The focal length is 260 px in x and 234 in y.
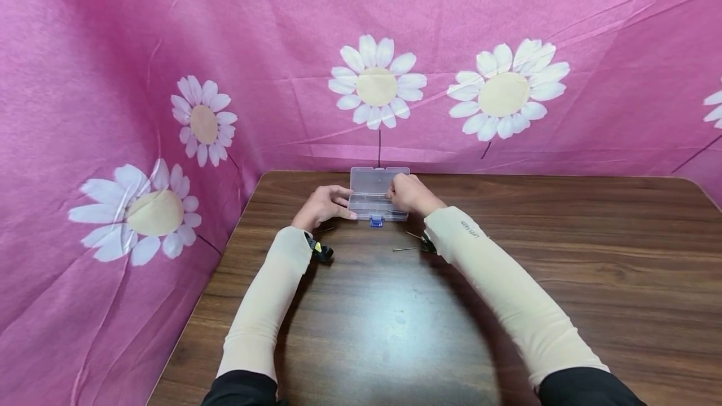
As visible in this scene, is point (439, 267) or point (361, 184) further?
point (361, 184)

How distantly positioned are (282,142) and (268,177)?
0.128m

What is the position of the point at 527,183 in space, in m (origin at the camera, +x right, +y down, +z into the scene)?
(0.392, -0.051, 0.592)

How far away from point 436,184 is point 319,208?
11.87 inches

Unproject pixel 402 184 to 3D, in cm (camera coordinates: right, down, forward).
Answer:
(8.9, -3.9, 48.9)

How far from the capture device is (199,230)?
1.564 ft

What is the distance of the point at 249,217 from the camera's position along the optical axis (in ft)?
2.091

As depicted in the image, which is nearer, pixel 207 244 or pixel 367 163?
pixel 207 244

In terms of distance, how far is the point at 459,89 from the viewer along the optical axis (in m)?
0.479

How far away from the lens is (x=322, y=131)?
23.31 inches

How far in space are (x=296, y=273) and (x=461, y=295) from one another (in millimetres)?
298

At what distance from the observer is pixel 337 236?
0.574m

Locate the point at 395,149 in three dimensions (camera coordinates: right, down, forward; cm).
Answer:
(9.2, -13.9, 60.3)

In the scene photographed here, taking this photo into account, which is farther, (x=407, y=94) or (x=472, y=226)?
(x=407, y=94)

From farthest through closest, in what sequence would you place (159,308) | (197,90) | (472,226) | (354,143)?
1. (354,143)
2. (197,90)
3. (159,308)
4. (472,226)

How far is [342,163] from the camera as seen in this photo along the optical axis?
66.4 cm

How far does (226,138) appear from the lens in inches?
22.86

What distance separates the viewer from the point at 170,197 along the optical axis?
1.269 feet

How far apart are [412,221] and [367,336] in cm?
26.5

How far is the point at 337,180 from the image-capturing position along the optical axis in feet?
2.265

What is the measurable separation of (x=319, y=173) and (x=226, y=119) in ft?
0.847

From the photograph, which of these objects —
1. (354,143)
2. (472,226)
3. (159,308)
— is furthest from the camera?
(354,143)

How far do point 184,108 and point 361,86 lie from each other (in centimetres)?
32.2
